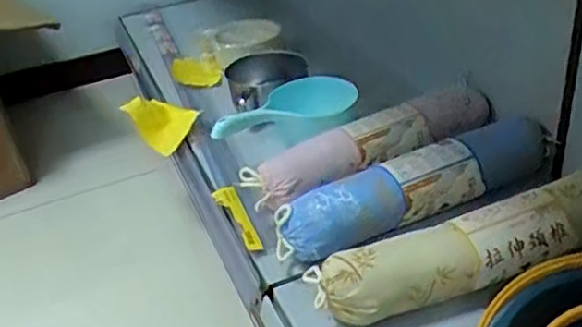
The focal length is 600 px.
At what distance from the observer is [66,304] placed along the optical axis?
1329mm

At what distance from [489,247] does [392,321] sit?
127mm

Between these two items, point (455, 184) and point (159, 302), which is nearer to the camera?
point (455, 184)

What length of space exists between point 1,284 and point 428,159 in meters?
1.00

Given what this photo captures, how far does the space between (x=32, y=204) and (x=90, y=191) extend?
119mm

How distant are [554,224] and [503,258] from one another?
0.237ft

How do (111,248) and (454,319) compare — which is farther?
(111,248)

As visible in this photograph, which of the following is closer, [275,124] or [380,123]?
[380,123]

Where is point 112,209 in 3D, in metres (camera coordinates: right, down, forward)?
(-0.377, 0.096, 1.256)

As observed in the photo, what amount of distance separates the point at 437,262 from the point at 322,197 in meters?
0.15

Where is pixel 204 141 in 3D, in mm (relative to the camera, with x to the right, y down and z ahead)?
(-148, -37, 1023)

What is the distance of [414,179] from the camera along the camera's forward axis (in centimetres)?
71.0

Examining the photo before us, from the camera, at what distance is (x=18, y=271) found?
4.190 ft

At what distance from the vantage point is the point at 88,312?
4.426 feet

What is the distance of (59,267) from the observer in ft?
4.27

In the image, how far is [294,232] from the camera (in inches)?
27.09

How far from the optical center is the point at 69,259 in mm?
1308

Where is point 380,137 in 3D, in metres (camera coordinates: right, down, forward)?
(0.124, -0.037, 0.830)

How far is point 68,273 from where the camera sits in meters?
1.32

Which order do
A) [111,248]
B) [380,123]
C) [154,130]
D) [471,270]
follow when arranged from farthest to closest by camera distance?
[111,248] → [154,130] → [380,123] → [471,270]

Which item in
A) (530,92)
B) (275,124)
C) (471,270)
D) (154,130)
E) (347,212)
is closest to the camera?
(471,270)

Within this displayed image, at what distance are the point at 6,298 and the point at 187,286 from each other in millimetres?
386

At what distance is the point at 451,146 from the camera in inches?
29.74
